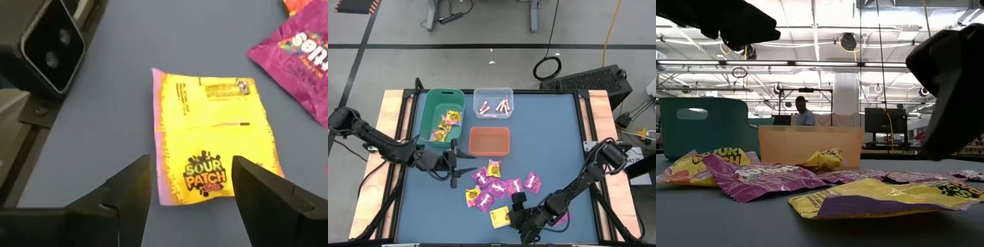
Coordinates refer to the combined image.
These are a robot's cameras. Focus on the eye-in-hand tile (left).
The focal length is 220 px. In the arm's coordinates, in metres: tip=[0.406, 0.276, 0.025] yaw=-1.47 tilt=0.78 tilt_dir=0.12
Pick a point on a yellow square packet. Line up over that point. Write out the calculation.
Yellow square packet: pixel (210, 140)
Where the gripper would land: (193, 168)
Error right in the image ≈ 0.010 m
Error up in the image ≈ 0.017 m
Image right, in the arm's axes = (cos(yaw), sin(yaw)) = (cos(-1.47), sin(-1.47)) = (0.101, -0.995)
Image up, in the arm's axes = (-sin(yaw), cos(yaw)) = (0.995, 0.101)
Move = error right × image right + error up × image up = 0.010 × (0.101, -0.995) + 0.017 × (0.995, 0.101) = (0.018, -0.008) m
Goal = tip + move = (0.406, 0.276) + (0.018, -0.008) = (0.424, 0.268) m
Length of the move = √(0.018² + (-0.008)²) = 0.01970 m
Already lined up (within 0.02 m)? 0.01970 < 0.02, so yes
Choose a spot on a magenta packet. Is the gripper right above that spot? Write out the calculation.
Magenta packet: pixel (315, 50)
Where the gripper would land: (193, 168)
Error right in the image ≈ 0.090 m
Error up in the image ≈ 0.085 m
Image right, in the arm's axes = (cos(yaw), sin(yaw)) = (cos(-1.47), sin(-1.47)) = (0.101, -0.995)
Image up, in the arm's axes = (-sin(yaw), cos(yaw)) = (0.995, 0.101)
Move = error right × image right + error up × image up = 0.090 × (0.101, -0.995) + 0.085 × (0.995, 0.101) = (0.094, -0.081) m
Goal = tip + move = (0.406, 0.276) + (0.094, -0.081) = (0.500, 0.195) m
Length of the move = √(0.094² + (-0.081)²) = 0.124 m
Lined up (within 0.02 m)? 0.124 ≥ 0.02, so no
